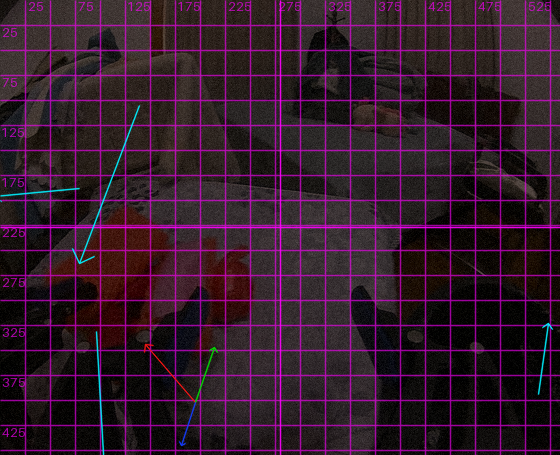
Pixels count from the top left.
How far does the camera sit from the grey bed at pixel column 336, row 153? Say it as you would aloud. seven hundred thirteen millimetres
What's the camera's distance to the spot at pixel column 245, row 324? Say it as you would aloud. two hundred eighteen millimetres
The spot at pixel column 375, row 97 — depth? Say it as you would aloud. one thousand one hundred twenty-four millimetres
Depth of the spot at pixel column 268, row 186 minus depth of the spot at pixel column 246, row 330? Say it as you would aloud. seven hundred ninety-one millimetres
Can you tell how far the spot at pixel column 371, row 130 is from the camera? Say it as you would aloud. one thousand eighty-seven millimetres
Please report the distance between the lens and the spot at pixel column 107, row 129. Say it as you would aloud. three hundred ninety-nine millimetres
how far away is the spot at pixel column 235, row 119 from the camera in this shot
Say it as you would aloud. one thousand three hundred thirty-two millimetres
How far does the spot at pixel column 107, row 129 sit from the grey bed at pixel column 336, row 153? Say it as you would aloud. six hundred sixty-five millimetres
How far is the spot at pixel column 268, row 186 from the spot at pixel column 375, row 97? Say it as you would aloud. eight hundred forty-one millimetres
